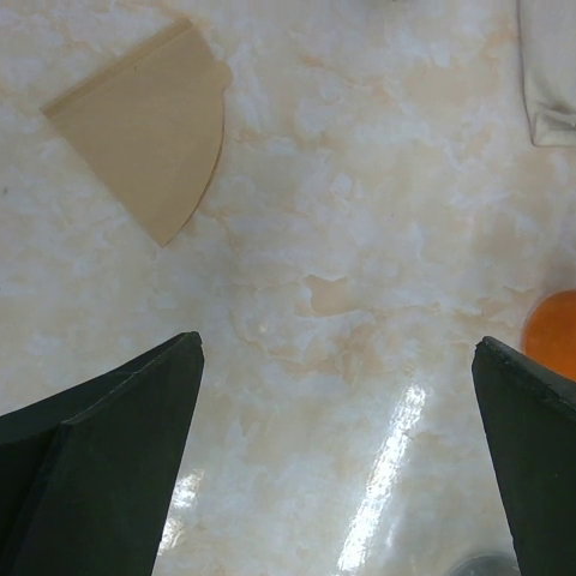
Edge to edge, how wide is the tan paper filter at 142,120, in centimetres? Somewhere near 11.4 centimetres.
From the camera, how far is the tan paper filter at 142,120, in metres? That's 0.309 metres.
